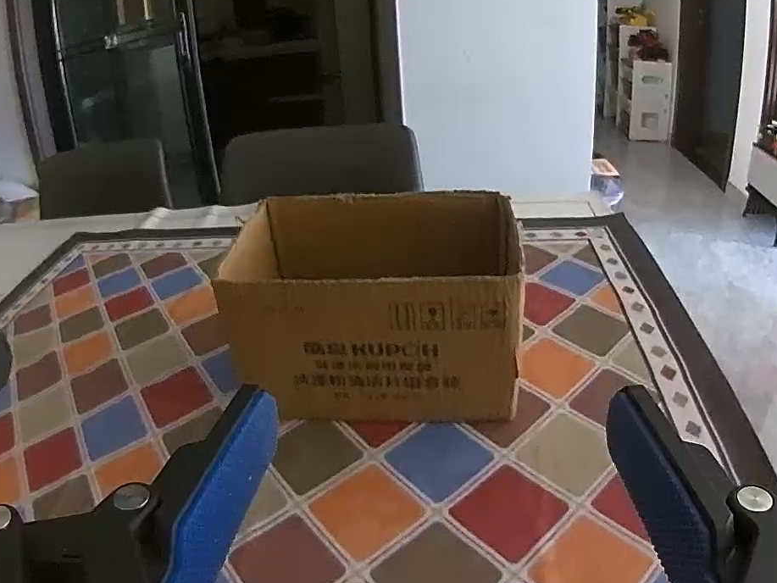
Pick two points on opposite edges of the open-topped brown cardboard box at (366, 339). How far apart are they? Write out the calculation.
True span ≈ 20.6 cm
Edges: (366, 421), (368, 194)
Span in the image = √((368 − 366)² + (421 − 194)²) = 227 px
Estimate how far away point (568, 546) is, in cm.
31.3
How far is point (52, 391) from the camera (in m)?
0.45
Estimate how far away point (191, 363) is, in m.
0.50
